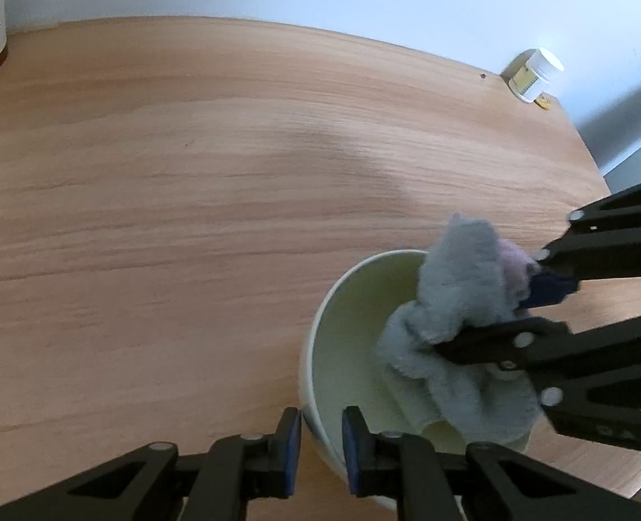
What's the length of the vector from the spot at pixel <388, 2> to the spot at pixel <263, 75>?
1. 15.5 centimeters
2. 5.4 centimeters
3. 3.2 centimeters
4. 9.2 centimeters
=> 1
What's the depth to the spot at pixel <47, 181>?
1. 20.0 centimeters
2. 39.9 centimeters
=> 1
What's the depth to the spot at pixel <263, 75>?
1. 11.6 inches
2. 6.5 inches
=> 1
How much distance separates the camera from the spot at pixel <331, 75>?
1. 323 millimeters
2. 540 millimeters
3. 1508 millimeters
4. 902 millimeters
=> 1
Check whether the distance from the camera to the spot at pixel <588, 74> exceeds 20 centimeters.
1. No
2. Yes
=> 2
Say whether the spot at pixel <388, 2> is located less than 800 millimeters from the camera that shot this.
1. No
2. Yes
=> 2
